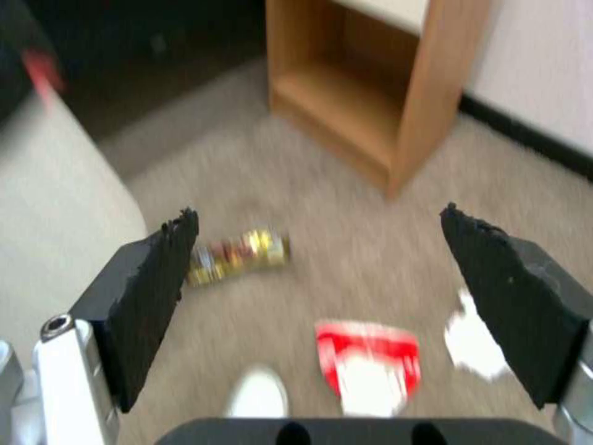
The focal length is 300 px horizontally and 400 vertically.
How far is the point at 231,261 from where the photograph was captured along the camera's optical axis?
1.896ft

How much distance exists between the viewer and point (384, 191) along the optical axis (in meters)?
0.688

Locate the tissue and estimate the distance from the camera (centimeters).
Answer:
[472,340], 49.3 centimeters

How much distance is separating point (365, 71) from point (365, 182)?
0.312 metres

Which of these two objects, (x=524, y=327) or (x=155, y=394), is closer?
(x=524, y=327)

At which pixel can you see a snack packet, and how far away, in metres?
[237,255], 0.590 metres

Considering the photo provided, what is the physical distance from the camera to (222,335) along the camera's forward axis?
513mm

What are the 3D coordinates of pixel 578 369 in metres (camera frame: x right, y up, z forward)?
(0.065, -0.026, 0.069)

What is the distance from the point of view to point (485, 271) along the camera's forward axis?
0.096 metres

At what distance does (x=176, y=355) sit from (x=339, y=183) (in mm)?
445

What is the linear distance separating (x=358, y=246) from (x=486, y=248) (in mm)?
530

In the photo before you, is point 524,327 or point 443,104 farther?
point 443,104

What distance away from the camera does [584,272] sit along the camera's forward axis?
0.580m

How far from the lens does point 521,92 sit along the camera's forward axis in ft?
2.384

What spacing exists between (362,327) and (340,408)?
11.0 centimetres

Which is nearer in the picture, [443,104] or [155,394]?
[155,394]

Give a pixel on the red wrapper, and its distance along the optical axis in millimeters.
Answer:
[368, 365], 452 millimeters

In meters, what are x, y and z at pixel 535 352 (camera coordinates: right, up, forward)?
(0.063, -0.026, 0.079)

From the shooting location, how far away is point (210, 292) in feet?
1.832

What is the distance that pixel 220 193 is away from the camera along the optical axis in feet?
2.310
